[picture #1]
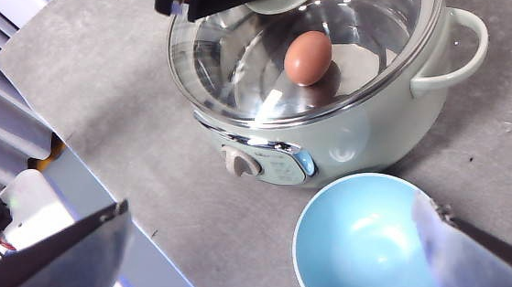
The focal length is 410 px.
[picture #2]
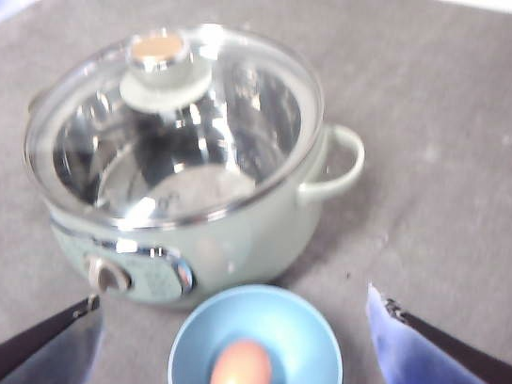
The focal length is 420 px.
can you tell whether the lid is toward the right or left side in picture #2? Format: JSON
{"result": "left"}
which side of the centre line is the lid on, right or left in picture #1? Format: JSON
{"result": "right"}
